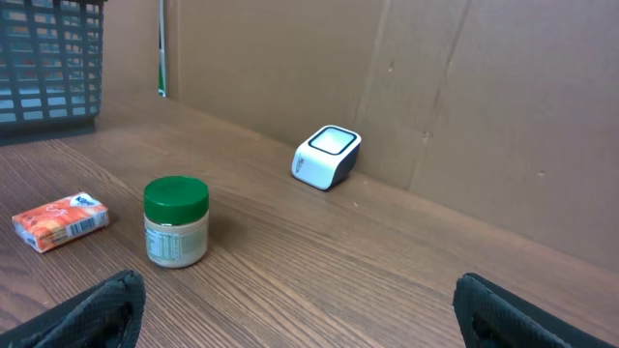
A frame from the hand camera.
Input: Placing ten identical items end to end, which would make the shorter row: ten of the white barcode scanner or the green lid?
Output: the green lid
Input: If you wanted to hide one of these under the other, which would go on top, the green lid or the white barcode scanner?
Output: the white barcode scanner
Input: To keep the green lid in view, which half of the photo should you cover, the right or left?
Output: right
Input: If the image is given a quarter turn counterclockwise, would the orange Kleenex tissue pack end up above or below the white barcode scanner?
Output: below
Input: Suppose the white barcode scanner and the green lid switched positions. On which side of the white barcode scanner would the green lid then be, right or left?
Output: right
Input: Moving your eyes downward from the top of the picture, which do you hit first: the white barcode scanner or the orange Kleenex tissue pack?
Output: the white barcode scanner
